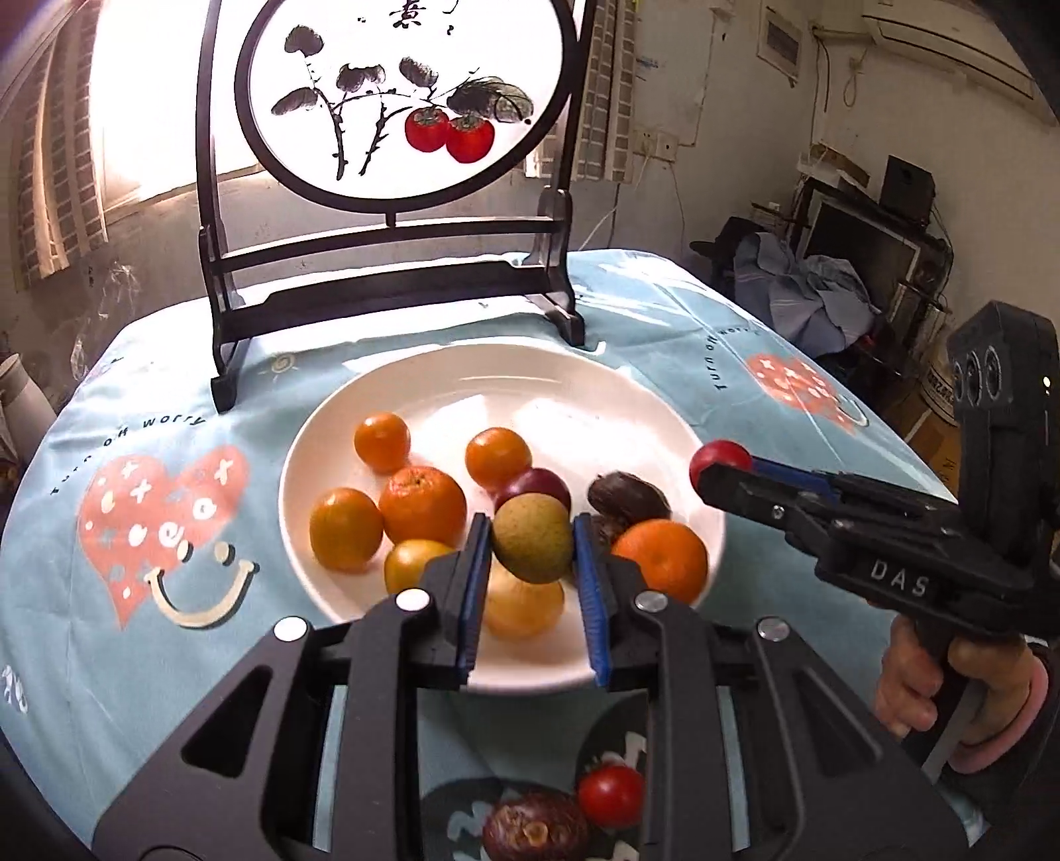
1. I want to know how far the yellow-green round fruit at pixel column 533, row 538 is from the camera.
Roughly 112mm.
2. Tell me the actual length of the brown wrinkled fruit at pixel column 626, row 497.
Probably 48mm.
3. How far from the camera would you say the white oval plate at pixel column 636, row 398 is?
The white oval plate at pixel column 636, row 398 sits about 295mm away.
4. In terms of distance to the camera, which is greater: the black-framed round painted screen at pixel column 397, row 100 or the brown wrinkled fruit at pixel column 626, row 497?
The black-framed round painted screen is the more distant one.
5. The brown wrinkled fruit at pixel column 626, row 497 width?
Somewhere near 25mm.
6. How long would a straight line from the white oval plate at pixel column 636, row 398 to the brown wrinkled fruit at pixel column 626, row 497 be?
I'd say 109mm.
